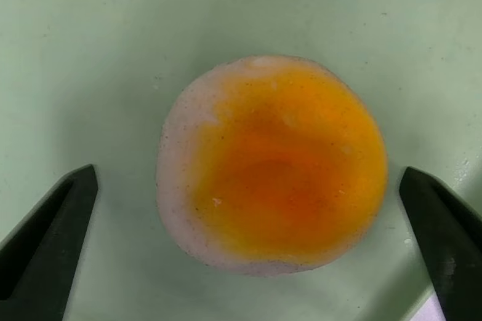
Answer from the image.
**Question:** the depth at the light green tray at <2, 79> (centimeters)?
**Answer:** 13.6

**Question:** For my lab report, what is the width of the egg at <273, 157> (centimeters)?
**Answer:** 6.3

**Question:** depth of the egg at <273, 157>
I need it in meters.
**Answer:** 0.105

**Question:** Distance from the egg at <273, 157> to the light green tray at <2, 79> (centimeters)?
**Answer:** 9.8

